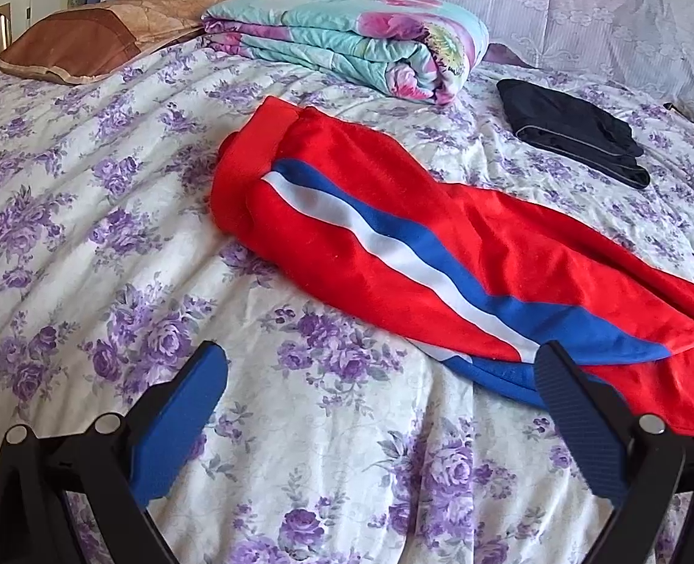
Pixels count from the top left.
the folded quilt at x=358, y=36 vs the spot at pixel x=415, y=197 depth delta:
21.6 cm
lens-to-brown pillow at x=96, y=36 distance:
37.8 cm
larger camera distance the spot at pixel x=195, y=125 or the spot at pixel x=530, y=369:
the spot at pixel x=195, y=125
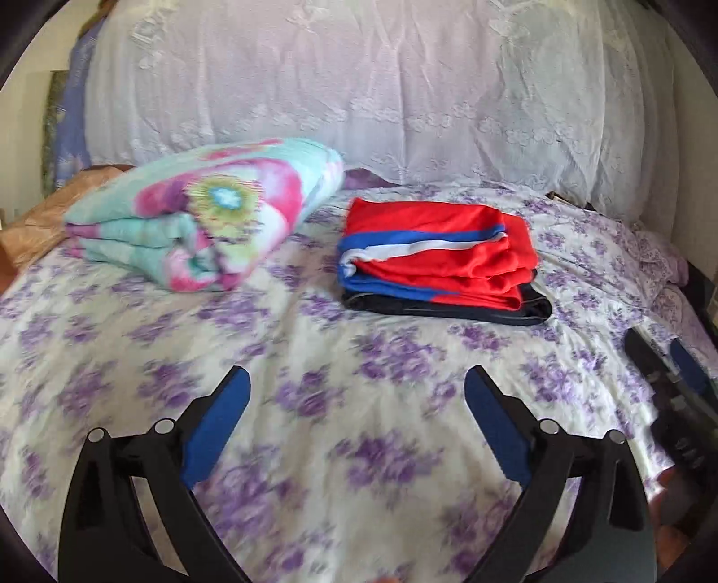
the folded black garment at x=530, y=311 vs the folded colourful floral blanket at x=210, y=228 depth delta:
5.8 cm
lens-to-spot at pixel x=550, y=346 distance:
24.8 cm
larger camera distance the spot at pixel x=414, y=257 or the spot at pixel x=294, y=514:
the spot at pixel x=414, y=257
